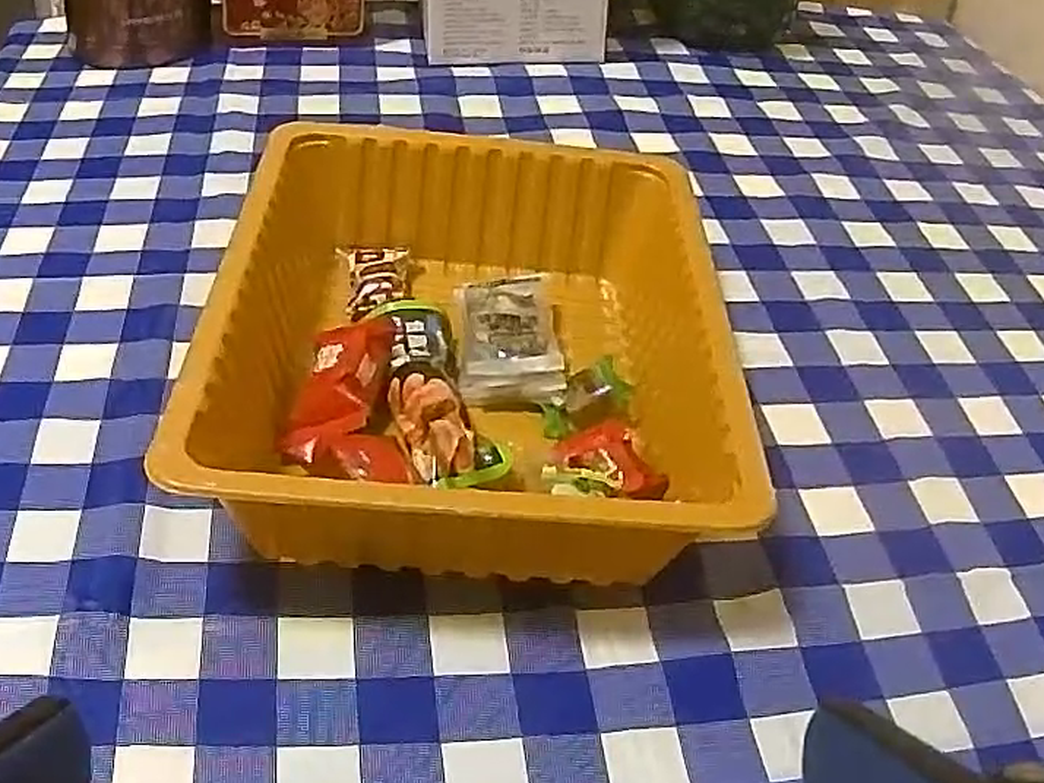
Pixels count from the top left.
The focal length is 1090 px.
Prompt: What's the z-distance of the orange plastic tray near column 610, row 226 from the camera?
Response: About 56.7 centimeters

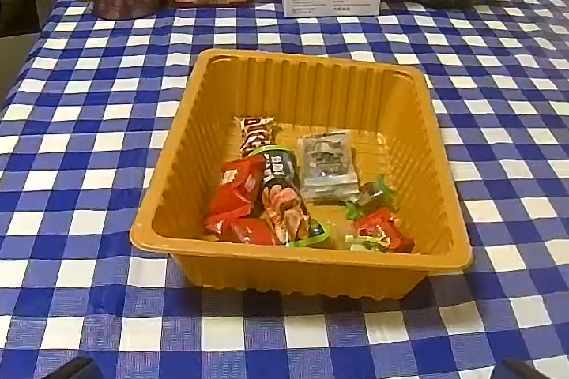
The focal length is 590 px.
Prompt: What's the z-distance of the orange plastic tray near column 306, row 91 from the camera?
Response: About 56.2 centimeters

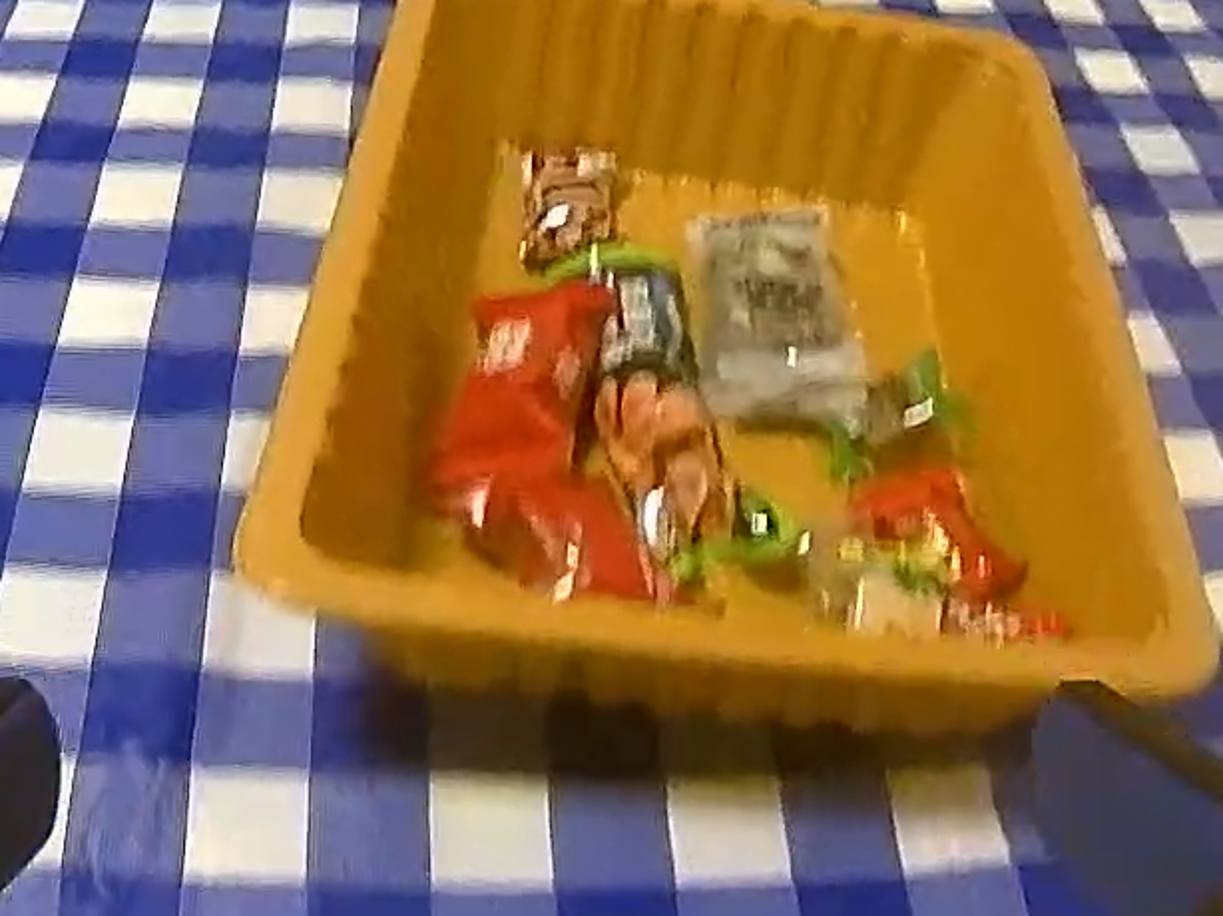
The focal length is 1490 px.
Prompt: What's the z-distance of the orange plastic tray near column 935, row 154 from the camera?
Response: About 50.3 centimeters

